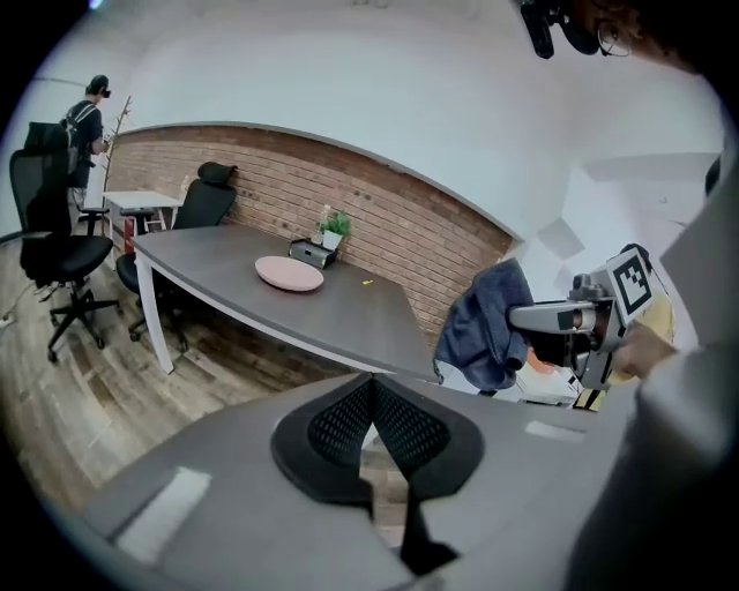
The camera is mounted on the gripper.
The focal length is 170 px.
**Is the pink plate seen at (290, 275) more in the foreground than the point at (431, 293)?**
yep

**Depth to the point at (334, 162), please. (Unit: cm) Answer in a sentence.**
Along the camera's viewing axis, the point at (334, 162) is 94.0 cm out.

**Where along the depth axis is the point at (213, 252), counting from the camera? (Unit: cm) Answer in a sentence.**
From where the picture was taken, the point at (213, 252) is about 52.4 cm away.

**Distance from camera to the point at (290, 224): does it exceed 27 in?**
yep

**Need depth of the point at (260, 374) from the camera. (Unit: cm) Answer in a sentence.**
Seen from the camera, the point at (260, 374) lies at a depth of 93.3 cm.

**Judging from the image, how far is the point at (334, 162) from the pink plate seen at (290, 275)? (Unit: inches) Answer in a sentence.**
As the crow flies, the point at (334, 162) to the pink plate seen at (290, 275) is 32.0 in.

